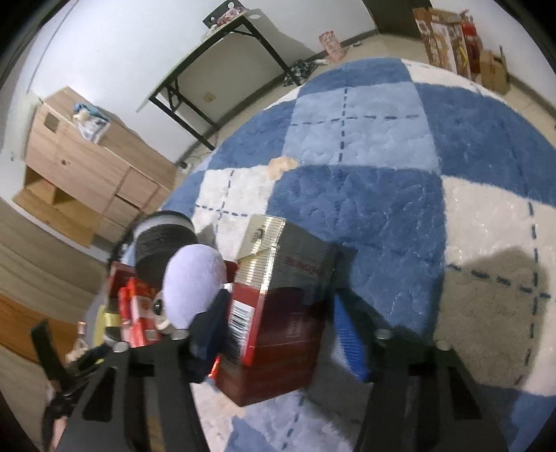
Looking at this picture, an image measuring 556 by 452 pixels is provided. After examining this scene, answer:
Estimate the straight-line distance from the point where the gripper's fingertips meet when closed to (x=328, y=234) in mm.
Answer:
53

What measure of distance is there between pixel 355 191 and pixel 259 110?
1771 millimetres

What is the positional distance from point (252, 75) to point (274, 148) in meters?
1.930

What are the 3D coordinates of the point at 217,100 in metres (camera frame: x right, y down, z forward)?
(-0.603, -1.282, 1.670)

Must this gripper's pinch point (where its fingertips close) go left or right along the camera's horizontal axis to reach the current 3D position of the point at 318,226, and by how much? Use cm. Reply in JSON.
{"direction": "right", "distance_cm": 2.7}

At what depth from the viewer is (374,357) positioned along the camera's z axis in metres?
0.065

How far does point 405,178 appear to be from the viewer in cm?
12.5

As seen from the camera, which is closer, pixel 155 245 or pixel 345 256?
pixel 345 256

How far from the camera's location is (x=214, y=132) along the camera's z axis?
1902 mm

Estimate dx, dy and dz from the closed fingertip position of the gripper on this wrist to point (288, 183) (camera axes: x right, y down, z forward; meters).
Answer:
(0.006, -0.084, 0.061)

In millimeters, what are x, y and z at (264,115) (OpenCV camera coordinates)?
(-22, -166, 263)

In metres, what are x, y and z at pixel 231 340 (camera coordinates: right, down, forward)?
(-0.024, 0.050, 0.092)

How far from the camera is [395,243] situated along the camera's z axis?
118 mm

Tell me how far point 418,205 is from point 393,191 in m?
0.021

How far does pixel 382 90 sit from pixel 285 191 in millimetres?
147

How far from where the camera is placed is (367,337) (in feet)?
0.236

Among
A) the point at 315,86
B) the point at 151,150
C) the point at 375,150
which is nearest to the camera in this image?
the point at 375,150

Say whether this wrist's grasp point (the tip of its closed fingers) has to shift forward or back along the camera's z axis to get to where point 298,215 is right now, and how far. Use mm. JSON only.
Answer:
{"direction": "forward", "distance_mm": 42}

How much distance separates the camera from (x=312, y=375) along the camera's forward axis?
0.395ft

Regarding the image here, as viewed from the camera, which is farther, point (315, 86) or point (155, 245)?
point (315, 86)

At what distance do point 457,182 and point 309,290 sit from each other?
11.9cm

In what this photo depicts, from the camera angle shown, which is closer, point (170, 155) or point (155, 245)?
point (155, 245)

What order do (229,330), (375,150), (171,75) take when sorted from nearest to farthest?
(229,330)
(375,150)
(171,75)

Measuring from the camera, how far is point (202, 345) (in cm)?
7.1

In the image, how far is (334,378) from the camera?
11.2cm

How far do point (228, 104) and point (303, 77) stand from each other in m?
0.768

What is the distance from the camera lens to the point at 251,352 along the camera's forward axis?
0.282 feet
